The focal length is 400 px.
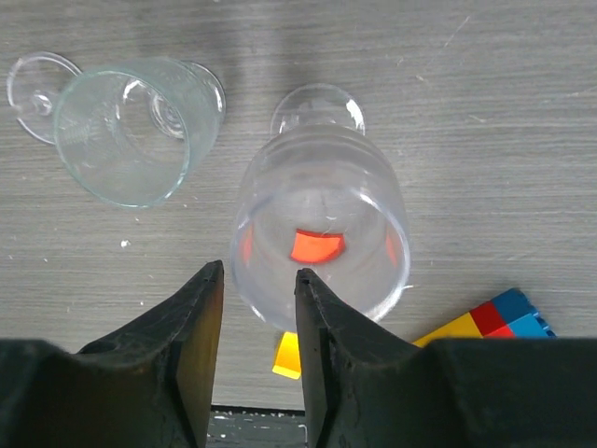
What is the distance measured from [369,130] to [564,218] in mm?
161

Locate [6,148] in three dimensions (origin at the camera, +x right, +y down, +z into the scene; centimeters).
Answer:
(-23.5, -6.1, 30.3)

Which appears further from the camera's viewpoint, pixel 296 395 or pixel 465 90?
pixel 296 395

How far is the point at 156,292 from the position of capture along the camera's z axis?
357 mm

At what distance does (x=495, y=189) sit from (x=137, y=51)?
0.898 ft

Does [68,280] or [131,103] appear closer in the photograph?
[131,103]

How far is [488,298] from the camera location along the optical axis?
13.61 inches

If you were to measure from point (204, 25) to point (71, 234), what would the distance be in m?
0.209

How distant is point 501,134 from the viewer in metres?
0.288

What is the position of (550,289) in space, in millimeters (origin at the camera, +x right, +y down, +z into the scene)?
(202, 53, 340)

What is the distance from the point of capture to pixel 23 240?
1.113 feet

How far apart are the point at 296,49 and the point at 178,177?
0.431 ft

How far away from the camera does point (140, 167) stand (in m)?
0.217

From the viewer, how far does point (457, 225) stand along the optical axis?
0.319 metres

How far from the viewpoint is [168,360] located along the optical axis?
0.066m

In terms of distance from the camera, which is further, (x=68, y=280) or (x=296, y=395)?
(x=296, y=395)

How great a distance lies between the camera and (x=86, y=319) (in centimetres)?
37.5
